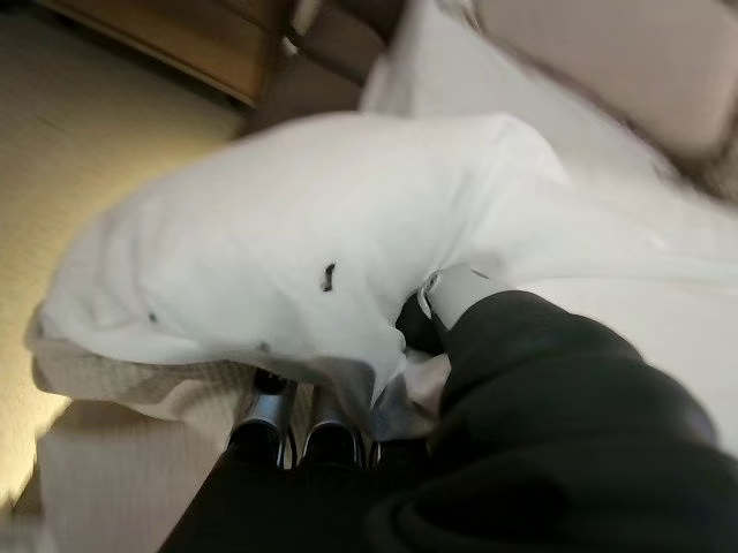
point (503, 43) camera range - 54 cm
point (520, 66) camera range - 53 cm
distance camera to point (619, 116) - 59 cm
